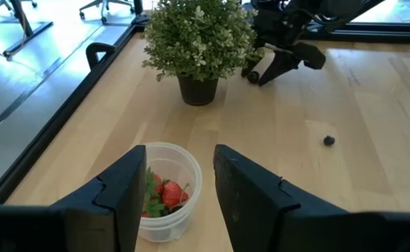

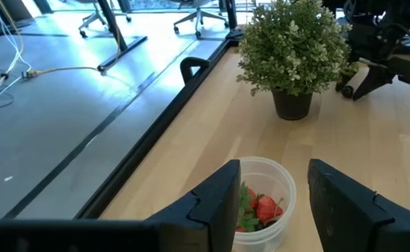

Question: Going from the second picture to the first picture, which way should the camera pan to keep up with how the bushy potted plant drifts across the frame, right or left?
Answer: left

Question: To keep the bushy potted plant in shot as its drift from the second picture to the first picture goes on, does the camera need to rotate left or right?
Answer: left

